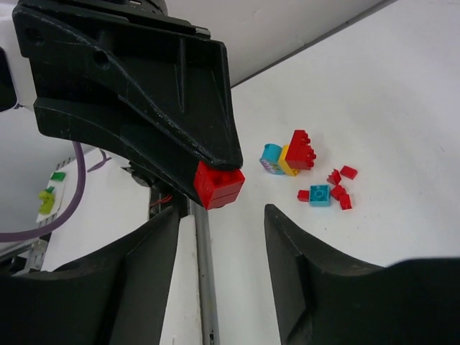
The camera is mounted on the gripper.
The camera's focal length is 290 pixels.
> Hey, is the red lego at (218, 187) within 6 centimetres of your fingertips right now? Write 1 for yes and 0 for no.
1
